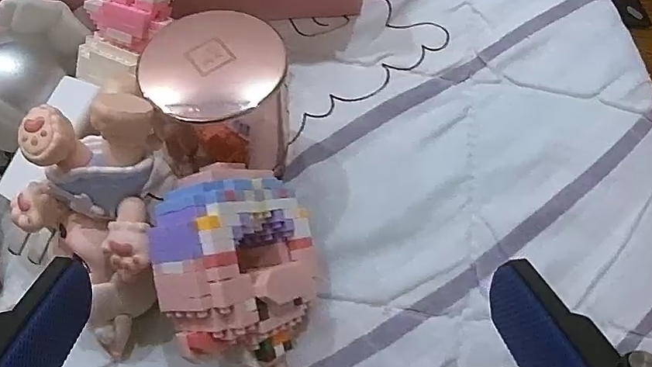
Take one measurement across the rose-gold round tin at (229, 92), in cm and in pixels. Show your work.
Physical size ≈ 4.1 cm
Opposite edges: (143, 93), (286, 92)
Size in the image = √((286 - 143)² + (93 - 92)²) = 143 px
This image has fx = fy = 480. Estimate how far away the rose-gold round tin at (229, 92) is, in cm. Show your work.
Depth = focal length × physical size / size in the image = 480 × 4.1 / 143 = 13.8 cm
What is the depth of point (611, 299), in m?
0.13
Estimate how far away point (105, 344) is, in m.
0.13
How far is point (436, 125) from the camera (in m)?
0.17
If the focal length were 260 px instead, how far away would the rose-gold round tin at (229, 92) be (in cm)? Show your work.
Depth = focal length × physical size / size in the image = 260 × 4.1 / 143 = 7.5 cm
